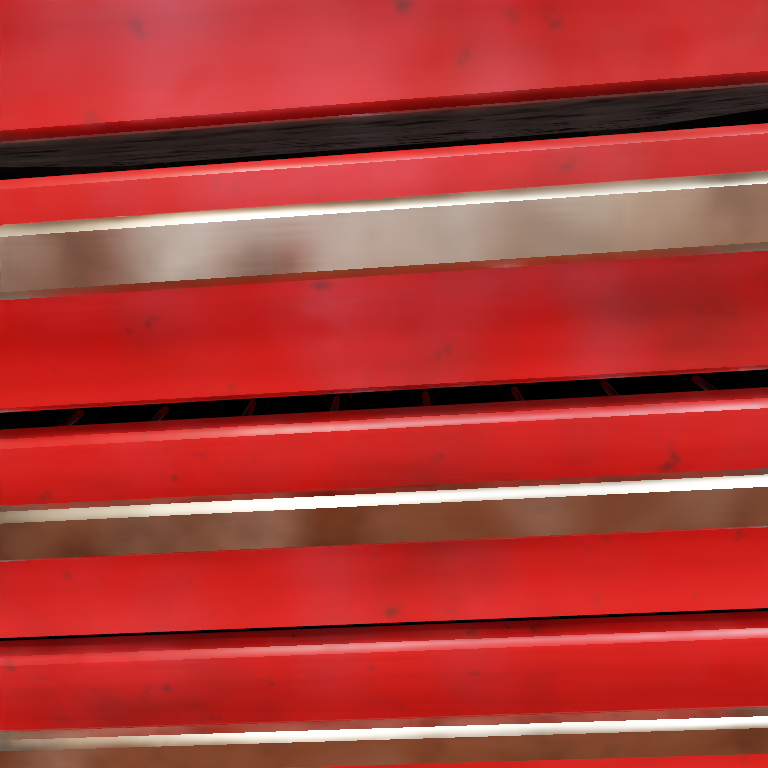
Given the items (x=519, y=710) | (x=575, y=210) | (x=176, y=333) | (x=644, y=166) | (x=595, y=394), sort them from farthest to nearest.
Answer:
(x=595, y=394) > (x=519, y=710) > (x=176, y=333) > (x=644, y=166) > (x=575, y=210)

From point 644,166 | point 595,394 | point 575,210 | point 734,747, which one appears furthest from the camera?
point 595,394

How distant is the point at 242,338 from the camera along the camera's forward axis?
0.682 ft

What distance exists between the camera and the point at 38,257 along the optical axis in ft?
0.538

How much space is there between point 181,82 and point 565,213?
12.7 cm

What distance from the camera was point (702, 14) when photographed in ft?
0.550

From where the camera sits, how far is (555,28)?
169 millimetres

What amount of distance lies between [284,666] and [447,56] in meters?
0.267

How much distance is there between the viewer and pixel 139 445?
0.225m

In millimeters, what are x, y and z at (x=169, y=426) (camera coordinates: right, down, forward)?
(-89, 18, 229)

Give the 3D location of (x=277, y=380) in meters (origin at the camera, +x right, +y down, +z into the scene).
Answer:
(-0.041, -0.001, 0.214)

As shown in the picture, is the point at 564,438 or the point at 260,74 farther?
the point at 564,438

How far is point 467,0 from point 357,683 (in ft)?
0.938

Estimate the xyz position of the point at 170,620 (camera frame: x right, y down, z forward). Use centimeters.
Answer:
(-10.0, 11.1, 26.0)

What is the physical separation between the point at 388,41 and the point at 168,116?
75mm

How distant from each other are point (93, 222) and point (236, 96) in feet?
0.199

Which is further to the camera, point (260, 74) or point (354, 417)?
point (354, 417)

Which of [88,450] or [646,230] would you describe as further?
[88,450]

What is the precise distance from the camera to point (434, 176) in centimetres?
18.6

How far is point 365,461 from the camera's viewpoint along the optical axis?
226 millimetres

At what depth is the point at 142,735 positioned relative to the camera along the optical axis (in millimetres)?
244

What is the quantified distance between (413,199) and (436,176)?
1.32 inches

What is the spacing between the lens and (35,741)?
0.245 m
